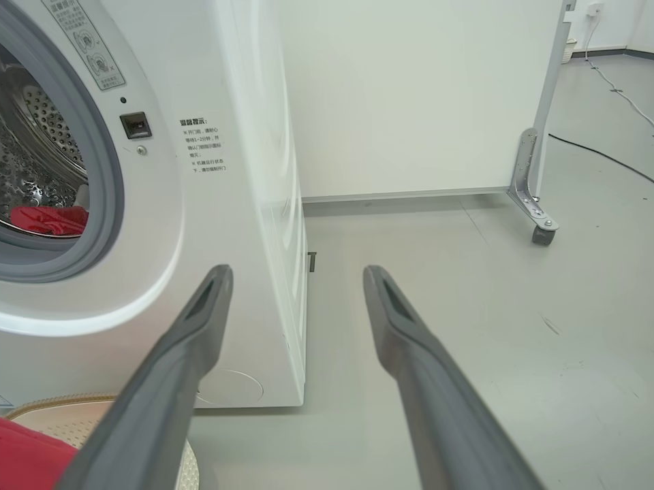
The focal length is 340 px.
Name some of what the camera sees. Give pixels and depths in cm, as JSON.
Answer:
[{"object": "caster", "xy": [536, 232], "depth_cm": 80.5}]

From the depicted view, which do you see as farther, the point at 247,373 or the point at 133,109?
the point at 247,373

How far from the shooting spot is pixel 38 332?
0.37 metres

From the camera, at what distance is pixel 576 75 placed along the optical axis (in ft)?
6.46

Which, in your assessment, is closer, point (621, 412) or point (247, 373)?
point (247, 373)

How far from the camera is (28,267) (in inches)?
13.24

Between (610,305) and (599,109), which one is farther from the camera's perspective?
(599,109)

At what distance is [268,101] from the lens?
0.34m

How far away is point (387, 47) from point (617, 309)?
656mm

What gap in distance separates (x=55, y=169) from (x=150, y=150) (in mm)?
476

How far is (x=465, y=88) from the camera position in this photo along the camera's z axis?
0.75 meters

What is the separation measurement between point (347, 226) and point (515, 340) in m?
0.46

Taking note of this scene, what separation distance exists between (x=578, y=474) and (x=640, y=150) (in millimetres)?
1204

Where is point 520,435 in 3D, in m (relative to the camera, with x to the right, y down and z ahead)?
(0.259, 0.257, 0.478)

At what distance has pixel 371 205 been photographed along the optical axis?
1001 mm

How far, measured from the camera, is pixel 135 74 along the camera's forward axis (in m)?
0.23

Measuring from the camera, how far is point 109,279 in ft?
1.13

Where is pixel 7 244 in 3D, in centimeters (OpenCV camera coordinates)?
(-39.5, 0.0, 36.1)
